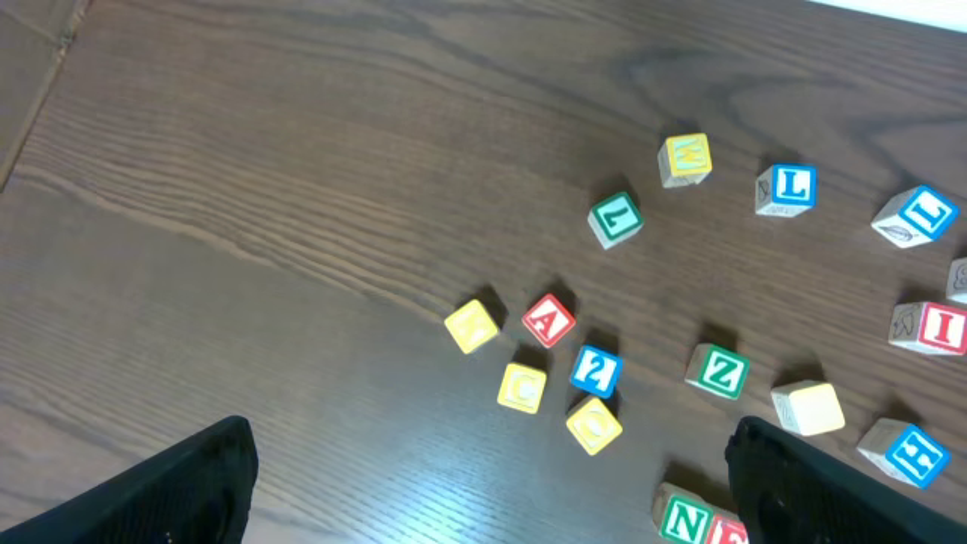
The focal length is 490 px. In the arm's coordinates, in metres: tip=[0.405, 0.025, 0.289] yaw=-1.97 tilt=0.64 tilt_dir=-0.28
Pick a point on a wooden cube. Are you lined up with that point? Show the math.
Wooden cube: pixel (928, 325)
Spot straight below the gripper: (515, 383)
Gap right in the image ≈ 0.283 m
Gap up in the image ≈ 0.042 m
Image right, in the arm's axes = (cos(yaw), sin(yaw)) = (cos(-1.97), sin(-1.97)) = (-0.389, -0.921)
Image up, in the arm's axes = (-sin(yaw), cos(yaw)) = (0.921, -0.389)
Move = gap right × image right + gap up × image up = 0.283 × (-0.389, -0.921) + 0.042 × (0.921, -0.389) = (-0.071, -0.277) m
New position = tip + move = (0.405, 0.025) + (-0.071, -0.277) = (0.334, -0.252) m
Distance to move = √((-0.071)² + (-0.277)²) = 0.286 m
Lined up (within 0.02 m)? 0.286 ≥ 0.02, so no
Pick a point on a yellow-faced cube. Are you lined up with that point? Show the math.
Yellow-faced cube: pixel (596, 429)
Spot straight below the gripper: (515, 383)
Gap right in the image ≈ 0.057 m
Gap up in the image ≈ -0.031 m
Image right, in the arm's axes = (cos(yaw), sin(yaw)) = (cos(-1.97), sin(-1.97)) = (-0.389, -0.921)
Image up, in the arm's axes = (-sin(yaw), cos(yaw)) = (0.921, -0.389)
Move = gap right × image right + gap up × image up = 0.057 × (-0.389, -0.921) + (-0.031) × (0.921, -0.389) = (-0.051, -0.040) m
New position = tip + move = (0.405, 0.025) + (-0.051, -0.040) = (0.354, -0.015) m
Distance to move = √((-0.051)² + (-0.040)²) = 0.065 m
Lined up (within 0.02 m)? 0.065 ≥ 0.02, so no
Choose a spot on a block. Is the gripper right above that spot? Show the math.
Block: pixel (917, 213)
Spot straight below the gripper: (515, 383)
Gap right in the image ≈ 0.284 m
Gap up in the image ≈ 0.121 m
Image right, in the arm's axes = (cos(yaw), sin(yaw)) = (cos(-1.97), sin(-1.97)) = (-0.389, -0.921)
Image up, in the arm's axes = (-sin(yaw), cos(yaw)) = (0.921, -0.389)
Move = gap right × image right + gap up × image up = 0.284 × (-0.389, -0.921) + 0.121 × (0.921, -0.389) = (0.001, -0.309) m
New position = tip + move = (0.405, 0.025) + (0.001, -0.309) = (0.406, -0.284) m
Distance to move = √(0.001² + (-0.309)²) = 0.309 m
Lined up (within 0.02 m)? 0.309 ≥ 0.02, so no
